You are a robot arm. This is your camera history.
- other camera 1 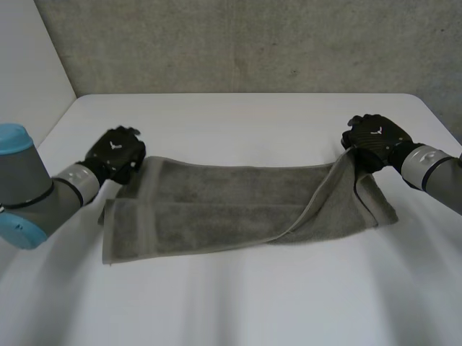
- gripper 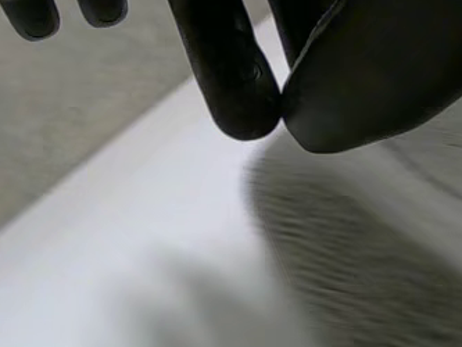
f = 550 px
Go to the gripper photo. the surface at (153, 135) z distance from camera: 53.3 centimeters
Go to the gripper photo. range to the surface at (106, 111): 57.7 centimeters
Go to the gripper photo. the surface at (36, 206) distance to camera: 53.7 centimeters
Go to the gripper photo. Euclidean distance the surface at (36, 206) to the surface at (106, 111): 11.9 centimeters
